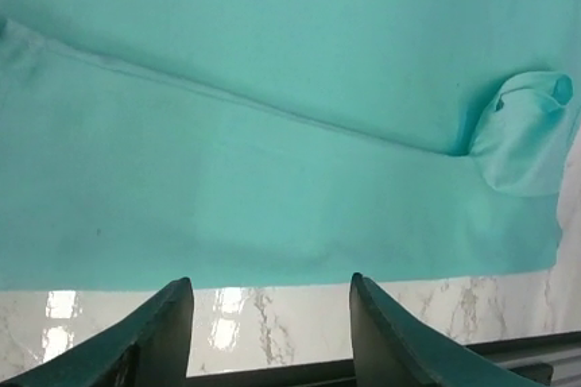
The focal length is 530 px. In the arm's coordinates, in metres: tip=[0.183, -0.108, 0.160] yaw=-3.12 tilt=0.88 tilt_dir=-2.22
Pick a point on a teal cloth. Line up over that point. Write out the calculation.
Teal cloth: pixel (217, 89)
Going straight down, the gripper lands at: (88, 202)
Gap right in the image ~ 0.077 m
Gap up in the image ~ 0.056 m
Image right, in the arm's axes = (cos(yaw), sin(yaw)) = (cos(-3.12), sin(-3.12)) = (-1.000, -0.022)
Image up, in the arm's axes = (-sin(yaw), cos(yaw)) = (0.022, -1.000)
Move = gap right * image right + gap up * image up = 0.077 * (-1.000, -0.022) + 0.056 * (0.022, -1.000) = (-0.076, -0.058) m
New position = tip + move = (0.183, -0.108) + (-0.076, -0.058) = (0.107, -0.166) m
Length of the move = sqrt((-0.076)**2 + (-0.058)**2) = 0.096 m
Lined up already (within 0.02 m)? 0.096 >= 0.02, so no
